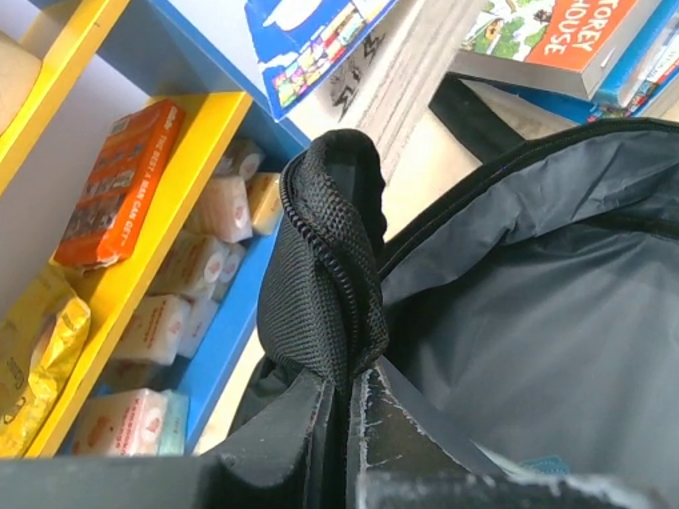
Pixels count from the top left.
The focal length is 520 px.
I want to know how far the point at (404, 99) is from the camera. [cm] Its depth is about 23.6 centimetres.
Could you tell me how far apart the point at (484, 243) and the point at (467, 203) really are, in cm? approx 3.4 centimetres
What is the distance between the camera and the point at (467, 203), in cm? 32.2 centimetres from the camera.
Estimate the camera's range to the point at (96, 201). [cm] Roughly 53.1 centimetres from the viewpoint.
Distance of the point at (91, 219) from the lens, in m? It's about 0.520 metres away.
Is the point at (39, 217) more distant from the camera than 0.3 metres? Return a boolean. true
